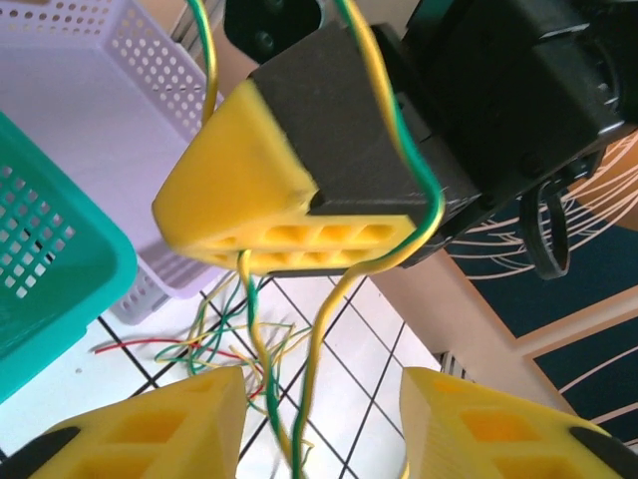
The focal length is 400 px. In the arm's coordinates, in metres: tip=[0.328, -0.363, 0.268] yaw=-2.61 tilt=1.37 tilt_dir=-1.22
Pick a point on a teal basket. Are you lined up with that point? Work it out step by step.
Teal basket: at (67, 259)
Going straight down, the gripper lands: below the picture
Error right in the picture ≈ -0.063 m
Error up in the picture ≈ 0.137 m
Picture right, in the arm's axes = (cos(yaw), sin(yaw)) = (cos(-2.61), sin(-2.61)) = (-0.862, -0.507)
Picture up, in the arm's axes = (-sin(yaw), cos(yaw)) = (0.507, -0.862)
Move = error right × picture right + error up × picture up = -0.063 × (-0.862, -0.507) + 0.137 × (0.507, -0.862) = (0.124, -0.086) m
New position = tip + move = (0.328, -0.363) + (0.124, -0.086) = (0.452, -0.449) m
Distance to move = √(0.124² + (-0.086)²) = 0.151 m
Lined up (within 0.02 m)? 0.151 ≥ 0.02, so no
